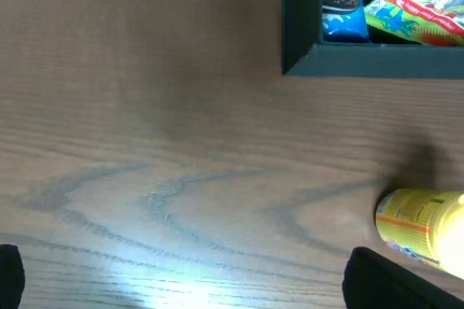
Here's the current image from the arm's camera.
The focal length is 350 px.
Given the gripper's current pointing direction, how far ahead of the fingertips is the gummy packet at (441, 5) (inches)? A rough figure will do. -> approximately 9 inches
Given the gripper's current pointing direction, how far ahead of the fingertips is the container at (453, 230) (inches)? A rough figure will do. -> approximately 4 inches
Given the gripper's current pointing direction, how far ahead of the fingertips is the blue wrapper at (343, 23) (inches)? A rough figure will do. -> approximately 8 inches
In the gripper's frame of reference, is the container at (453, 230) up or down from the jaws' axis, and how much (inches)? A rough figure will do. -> down 3 inches
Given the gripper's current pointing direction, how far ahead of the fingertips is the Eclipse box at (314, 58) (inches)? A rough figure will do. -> approximately 8 inches
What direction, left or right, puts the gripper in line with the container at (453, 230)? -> right
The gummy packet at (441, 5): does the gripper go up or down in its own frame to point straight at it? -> up
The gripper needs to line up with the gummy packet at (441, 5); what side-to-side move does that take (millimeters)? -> right 205 millimeters
